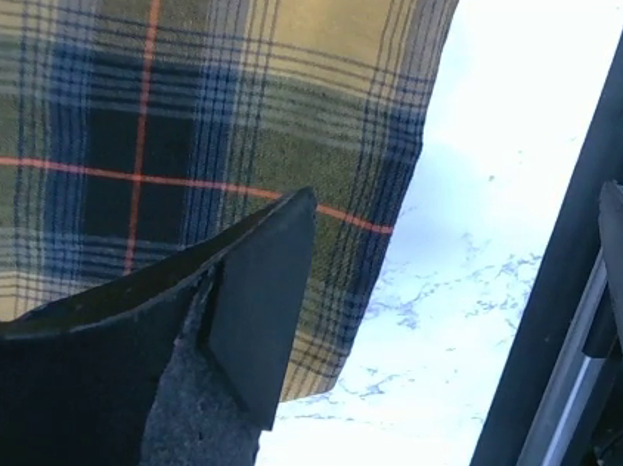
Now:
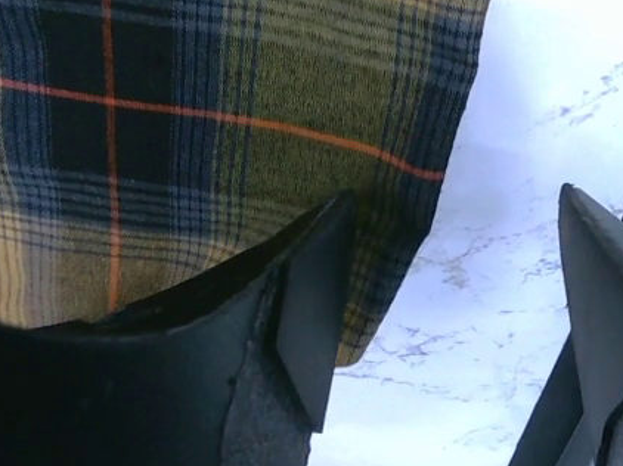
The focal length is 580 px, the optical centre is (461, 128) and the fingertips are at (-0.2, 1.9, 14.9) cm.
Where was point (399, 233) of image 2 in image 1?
[359, 281]
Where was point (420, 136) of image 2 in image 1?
[379, 199]
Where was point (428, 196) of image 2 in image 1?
[383, 247]
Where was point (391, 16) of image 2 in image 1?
[359, 110]
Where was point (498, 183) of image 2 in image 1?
[441, 237]
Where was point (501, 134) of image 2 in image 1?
[442, 198]
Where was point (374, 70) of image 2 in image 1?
[345, 149]
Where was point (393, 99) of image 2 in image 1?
[359, 172]
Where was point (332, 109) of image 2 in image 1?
[312, 181]
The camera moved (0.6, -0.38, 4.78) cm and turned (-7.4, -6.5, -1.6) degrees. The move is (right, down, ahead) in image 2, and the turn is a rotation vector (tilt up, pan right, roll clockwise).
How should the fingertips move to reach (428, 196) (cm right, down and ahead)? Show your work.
In image 1: (383, 247)
Lens distortion: small
With the camera's turn undone = (383, 247) rotated by (7.4, 6.5, 1.6) degrees = (448, 169)
Shift in y = 169 - 196 = -27 px
Pixels from centre = 169 - 128 = 41 px
Depth = (focal length · move down - pixels from centre · move ahead) / shift = (580 · (-0.38) - 41 · 4.78) / (-27) = (-220.4 - 195.98) / (-27) = -416.38 / (-27) = 15.4 cm
Right of the camera = (x - centre x) · depth / focal length = (428 - 461) · 15.4 / 580 = -0.9 cm
Down from the camera = (y - centre y) · depth / focal length = (196 - 128) · 15.4 / 580 = 1.8 cm
Offset = (right, down, depth) - fingertips = (-0.9, 1.8, 15.4) - (-0.2, 1.9, 14.9) = (-0.7, -0.1, 0.5) cm
Between the fingers? yes
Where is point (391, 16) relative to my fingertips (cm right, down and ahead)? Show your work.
In image 1: (359, 110)
Lens distortion: small
With the camera's turn undone = (359, 110) rotated by (7.4, 6.5, 1.6) degrees = (427, 33)
Shift in x = 427 - 391 = 36 px
Pixels from centre = 427 - 461 = -34 px
Depth = (focal length · move right - pixels from centre · move ahead) / shift = (580 · 0.6 - (-34) · 4.78) / 36 = (348 - (-162.52)) / 36 = 510.52 / 36 = 14.2 cm
Right of the camera = (x - centre x) · depth / focal length = (391 - 461) · 14.2 / 580 = -1.7 cm
Down from the camera = (y - centre y) · depth / focal length = (16 - 128) · 14.2 / 580 = -2.7 cm
Offset = (right, down, depth) - fingertips = (-1.7, -2.7, 14.2) - (-0.2, 1.9, 14.9) = (-1.5, -4.6, -0.7) cm
Between the fingers? no
